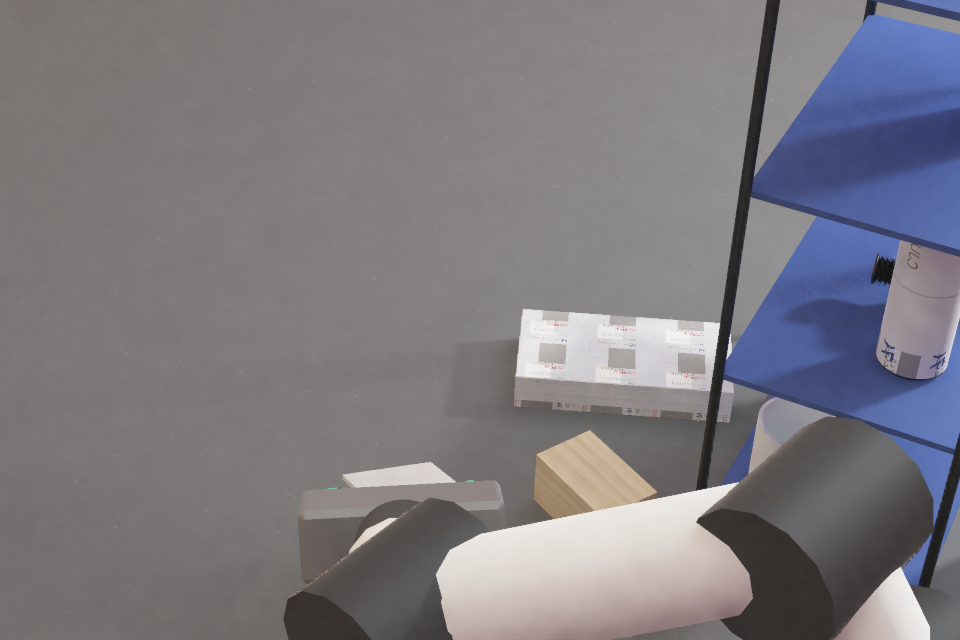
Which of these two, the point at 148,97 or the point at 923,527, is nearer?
the point at 923,527

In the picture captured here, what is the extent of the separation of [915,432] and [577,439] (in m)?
0.285

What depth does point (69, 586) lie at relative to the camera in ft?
4.163

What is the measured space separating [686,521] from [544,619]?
0.099m

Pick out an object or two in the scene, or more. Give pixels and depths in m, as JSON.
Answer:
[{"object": "can", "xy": [920, 313], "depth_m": 1.185}]

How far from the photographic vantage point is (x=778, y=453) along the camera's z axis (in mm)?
961

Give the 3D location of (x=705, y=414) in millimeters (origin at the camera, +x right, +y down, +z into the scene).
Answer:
(197, 82, 1435)

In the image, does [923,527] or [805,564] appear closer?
[805,564]

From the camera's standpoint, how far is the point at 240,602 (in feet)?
4.135

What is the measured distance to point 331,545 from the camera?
3.640ft

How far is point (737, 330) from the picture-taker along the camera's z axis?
1.544 meters

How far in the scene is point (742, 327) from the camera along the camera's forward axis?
1548 mm

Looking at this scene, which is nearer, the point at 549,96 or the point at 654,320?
the point at 654,320

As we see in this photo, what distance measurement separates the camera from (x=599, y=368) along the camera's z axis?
1439 mm

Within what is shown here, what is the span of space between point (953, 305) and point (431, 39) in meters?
0.950

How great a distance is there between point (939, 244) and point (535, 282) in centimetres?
57.1

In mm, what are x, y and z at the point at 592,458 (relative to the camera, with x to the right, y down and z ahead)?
(91, 112, 1326)

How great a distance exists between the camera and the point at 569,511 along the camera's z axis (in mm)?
1314
